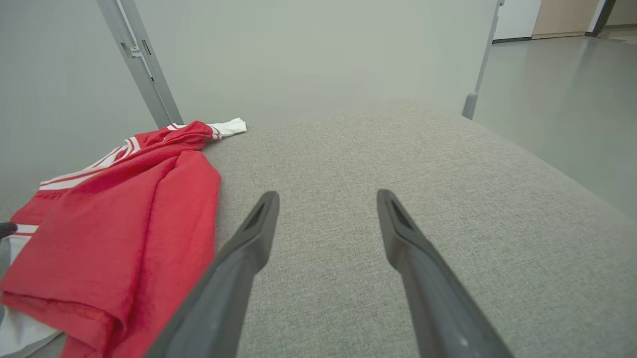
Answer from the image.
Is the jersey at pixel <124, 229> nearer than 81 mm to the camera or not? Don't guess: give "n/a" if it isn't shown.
no

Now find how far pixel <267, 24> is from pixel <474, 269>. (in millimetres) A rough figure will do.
685 mm

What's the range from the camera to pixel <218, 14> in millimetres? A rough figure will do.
589 mm

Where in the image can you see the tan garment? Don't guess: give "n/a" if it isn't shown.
n/a

